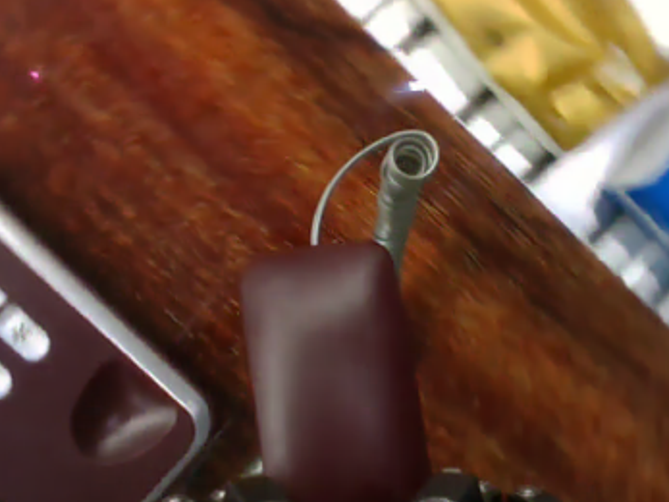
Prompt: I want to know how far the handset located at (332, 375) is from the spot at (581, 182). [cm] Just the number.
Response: 24.2

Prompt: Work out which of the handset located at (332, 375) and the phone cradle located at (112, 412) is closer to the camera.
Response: handset

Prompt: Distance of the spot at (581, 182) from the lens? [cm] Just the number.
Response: 37.4

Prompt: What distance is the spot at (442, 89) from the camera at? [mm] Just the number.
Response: 369

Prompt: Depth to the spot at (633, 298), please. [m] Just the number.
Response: 0.375

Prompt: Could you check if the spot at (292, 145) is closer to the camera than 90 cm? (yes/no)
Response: yes

